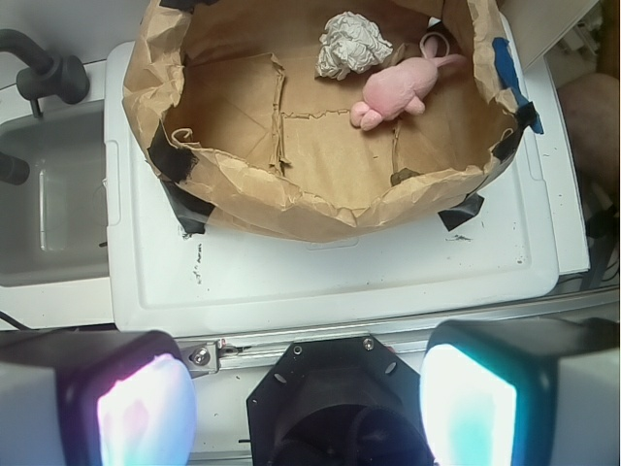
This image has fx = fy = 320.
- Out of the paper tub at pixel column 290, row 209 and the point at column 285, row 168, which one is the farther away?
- the point at column 285, row 168
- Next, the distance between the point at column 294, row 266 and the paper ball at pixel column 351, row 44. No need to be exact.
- 194 millimetres
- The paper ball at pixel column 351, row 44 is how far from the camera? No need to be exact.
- 258 millimetres
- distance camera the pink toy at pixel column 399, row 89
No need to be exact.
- 254 millimetres
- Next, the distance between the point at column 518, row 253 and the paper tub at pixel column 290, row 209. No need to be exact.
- 240 millimetres
